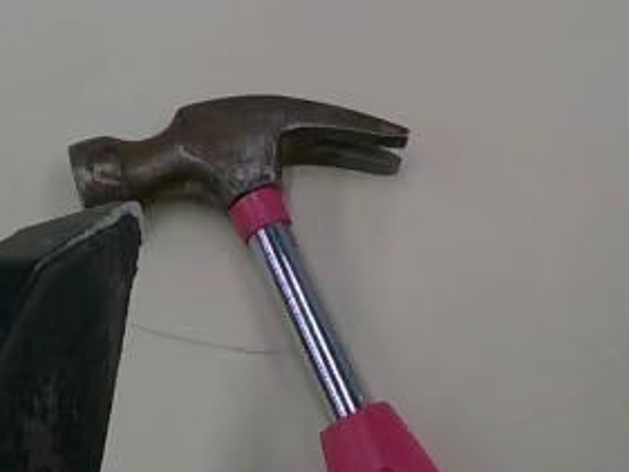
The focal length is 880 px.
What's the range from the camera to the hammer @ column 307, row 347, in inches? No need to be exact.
About 7 in

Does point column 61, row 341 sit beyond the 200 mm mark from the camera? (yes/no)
No

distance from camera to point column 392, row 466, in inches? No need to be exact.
About 6 in

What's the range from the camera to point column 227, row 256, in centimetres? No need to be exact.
About 19 cm

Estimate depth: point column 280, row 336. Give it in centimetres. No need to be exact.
About 19 cm

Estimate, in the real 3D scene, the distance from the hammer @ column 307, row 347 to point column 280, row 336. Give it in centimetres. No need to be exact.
About 1 cm

